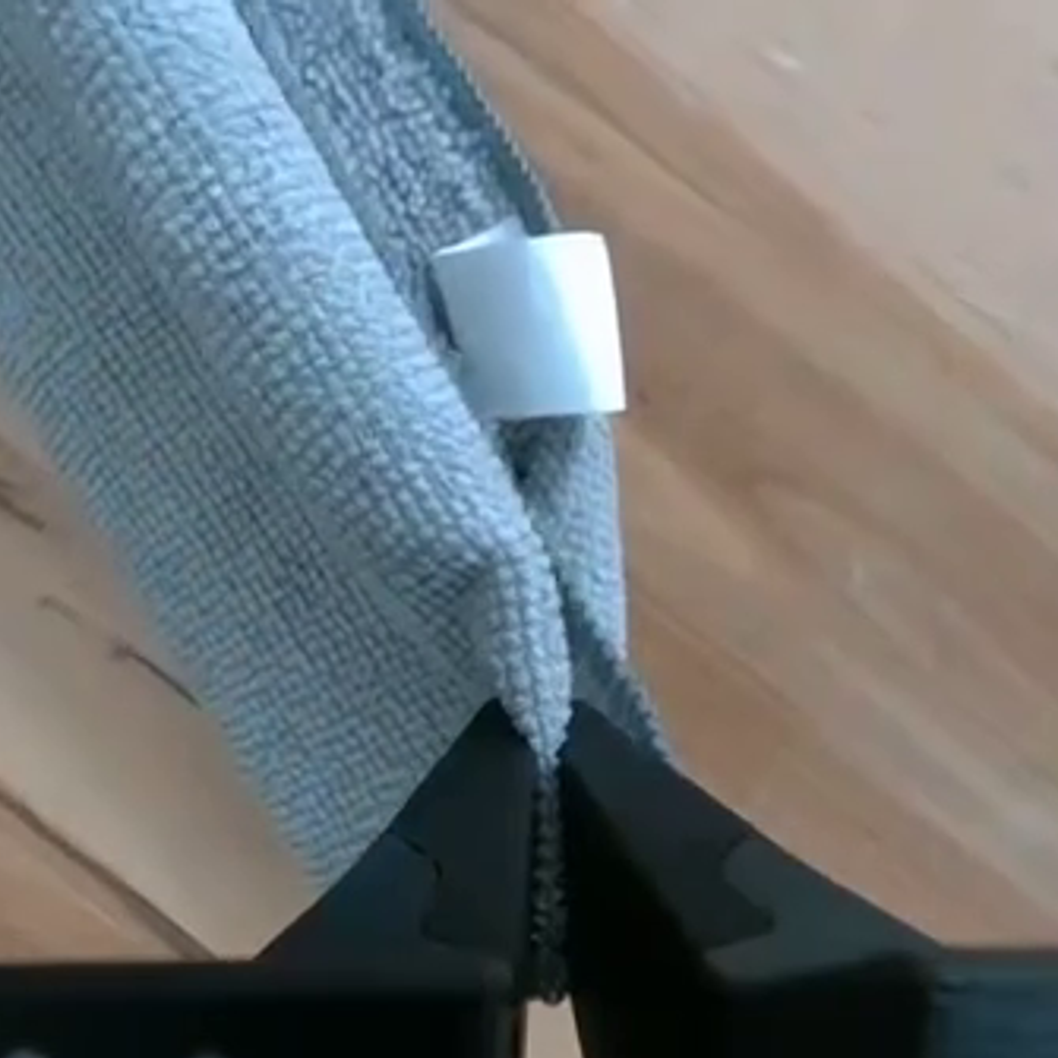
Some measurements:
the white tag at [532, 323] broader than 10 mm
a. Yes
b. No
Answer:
a
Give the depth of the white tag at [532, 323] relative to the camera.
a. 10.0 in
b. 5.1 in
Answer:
b
